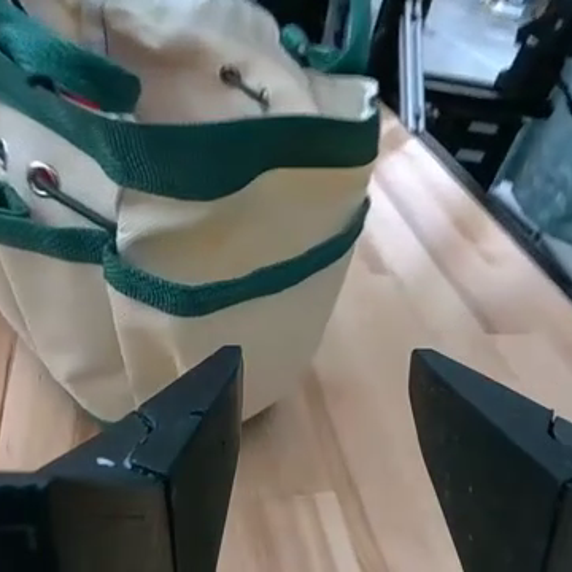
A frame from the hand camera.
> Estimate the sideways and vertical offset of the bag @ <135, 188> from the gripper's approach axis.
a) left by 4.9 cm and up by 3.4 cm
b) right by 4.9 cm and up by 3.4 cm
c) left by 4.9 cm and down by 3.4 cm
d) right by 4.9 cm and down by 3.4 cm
a
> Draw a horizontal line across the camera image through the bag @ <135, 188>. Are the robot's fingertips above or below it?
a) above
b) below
b
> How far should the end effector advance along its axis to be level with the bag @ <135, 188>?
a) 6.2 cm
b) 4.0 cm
b
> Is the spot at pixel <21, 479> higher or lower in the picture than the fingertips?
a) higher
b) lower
b
